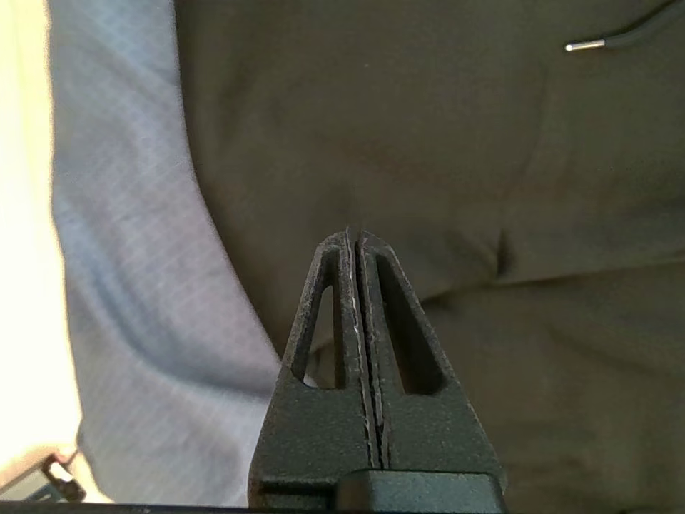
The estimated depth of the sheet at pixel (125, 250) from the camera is 244 millimeters.
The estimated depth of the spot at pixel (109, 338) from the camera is 234 millimeters.
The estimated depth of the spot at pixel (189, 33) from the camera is 204 millimeters.
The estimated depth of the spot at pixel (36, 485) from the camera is 252 millimeters.
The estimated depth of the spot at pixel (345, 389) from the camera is 83 millimeters.
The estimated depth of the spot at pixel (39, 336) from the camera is 253 millimeters.
